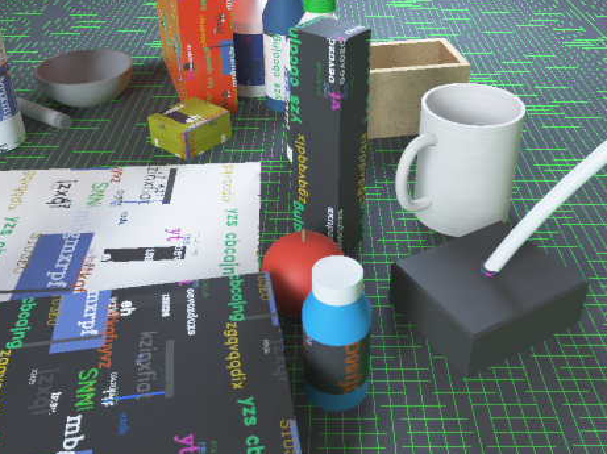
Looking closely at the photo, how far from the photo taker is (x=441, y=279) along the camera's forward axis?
0.492 metres

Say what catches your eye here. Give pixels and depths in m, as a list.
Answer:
- box [190, 128]: 0.697 m
- bowl [84, 71]: 0.856 m
- bottle [336, 334]: 0.414 m

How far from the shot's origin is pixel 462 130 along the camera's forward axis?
1.774 ft

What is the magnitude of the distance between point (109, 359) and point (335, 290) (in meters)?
0.137

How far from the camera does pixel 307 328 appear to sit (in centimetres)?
42.5

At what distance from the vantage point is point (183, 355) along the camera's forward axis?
41.7 centimetres

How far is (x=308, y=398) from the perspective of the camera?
1.509 ft

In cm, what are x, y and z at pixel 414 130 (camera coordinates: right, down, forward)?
(11.9, -10.3, 74.6)

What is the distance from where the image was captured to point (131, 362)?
414mm

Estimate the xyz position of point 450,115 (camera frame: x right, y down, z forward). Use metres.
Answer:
(0.132, -0.100, 0.618)

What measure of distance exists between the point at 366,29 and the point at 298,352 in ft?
0.757

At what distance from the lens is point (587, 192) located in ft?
2.136

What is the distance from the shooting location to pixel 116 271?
1.863 ft
